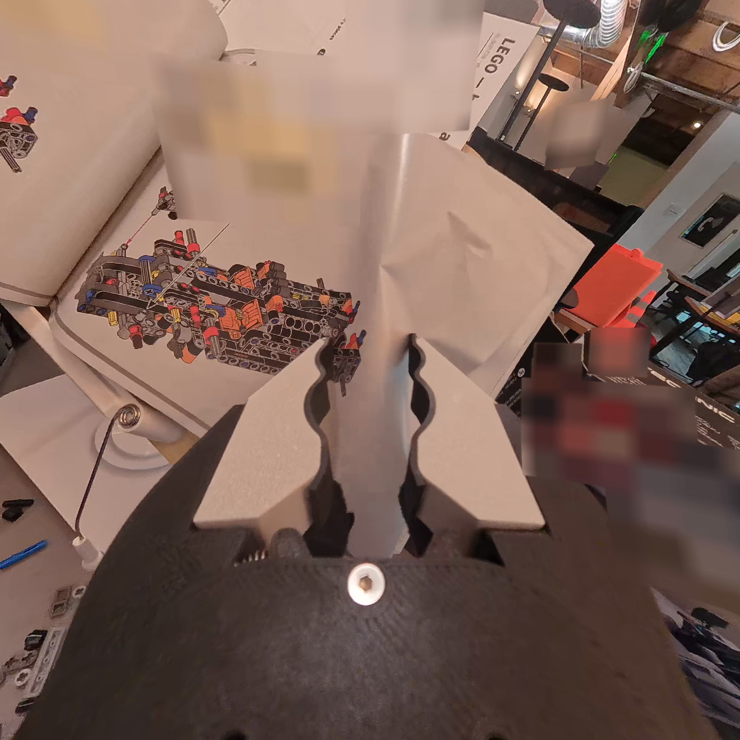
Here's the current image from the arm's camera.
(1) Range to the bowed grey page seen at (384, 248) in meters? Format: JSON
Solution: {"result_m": 0.147}
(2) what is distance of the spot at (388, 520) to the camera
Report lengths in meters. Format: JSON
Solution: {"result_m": 0.140}
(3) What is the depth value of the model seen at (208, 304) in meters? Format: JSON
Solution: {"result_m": 0.154}
